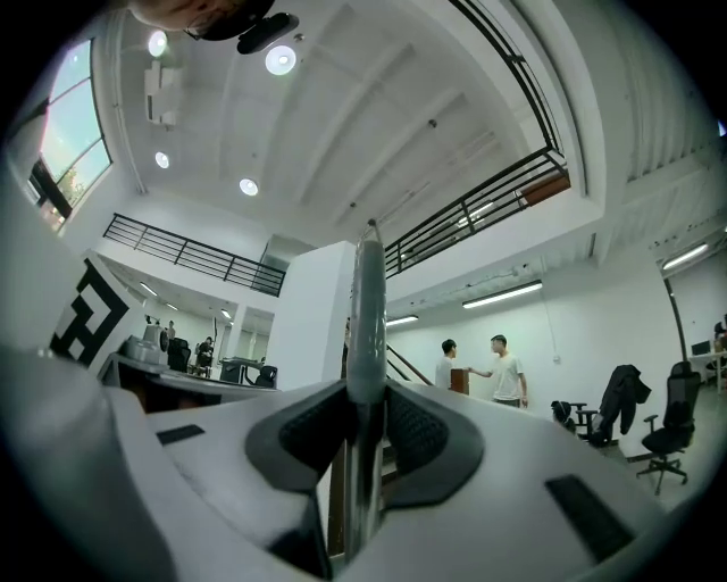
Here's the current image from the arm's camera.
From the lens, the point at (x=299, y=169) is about 146 in away.
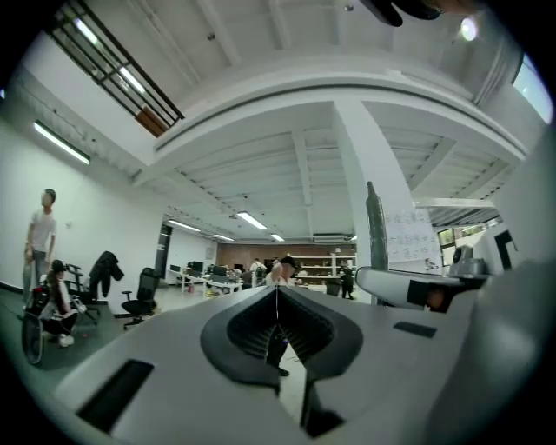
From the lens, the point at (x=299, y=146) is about 50 in away.
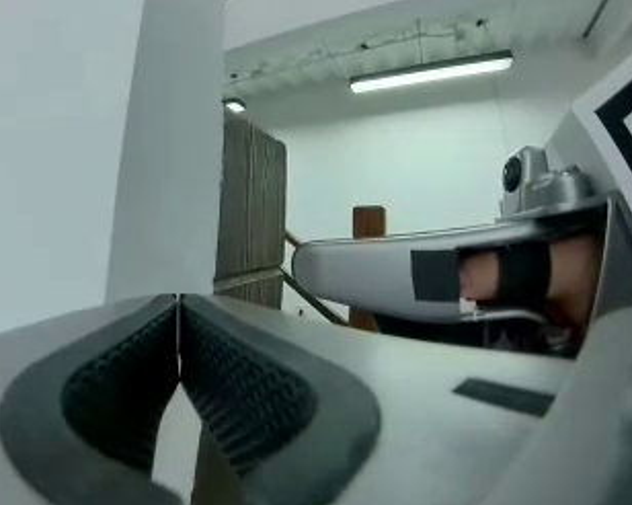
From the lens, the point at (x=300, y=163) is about 116 in away.
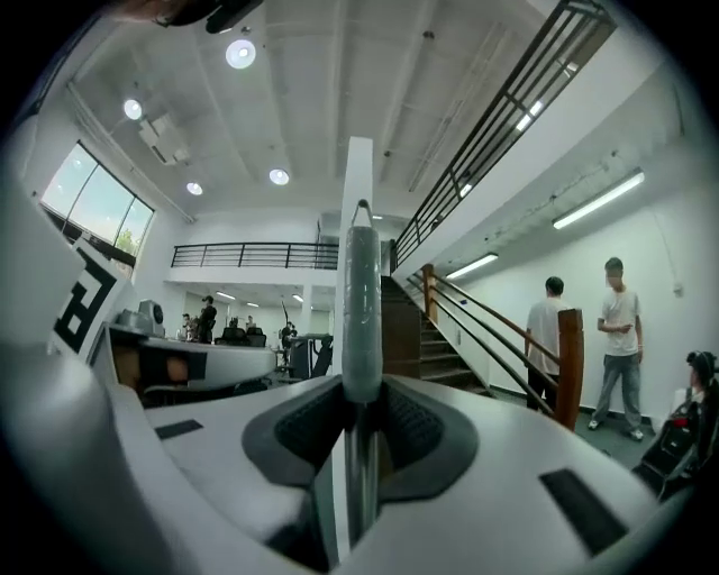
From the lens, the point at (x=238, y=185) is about 171 in away.
